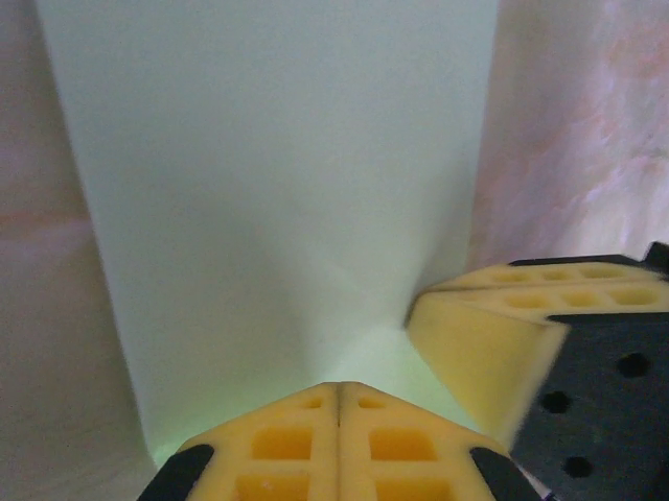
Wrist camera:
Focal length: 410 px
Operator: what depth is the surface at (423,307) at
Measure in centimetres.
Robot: 11.5 cm.
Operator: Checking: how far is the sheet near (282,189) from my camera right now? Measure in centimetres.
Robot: 7.9 cm.
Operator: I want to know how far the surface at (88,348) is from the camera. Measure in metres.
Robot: 0.065 m.
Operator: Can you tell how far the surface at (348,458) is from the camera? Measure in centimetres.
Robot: 6.1 cm.
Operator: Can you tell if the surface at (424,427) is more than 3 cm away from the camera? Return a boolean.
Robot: True
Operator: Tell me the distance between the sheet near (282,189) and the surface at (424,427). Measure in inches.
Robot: 2.0 in.
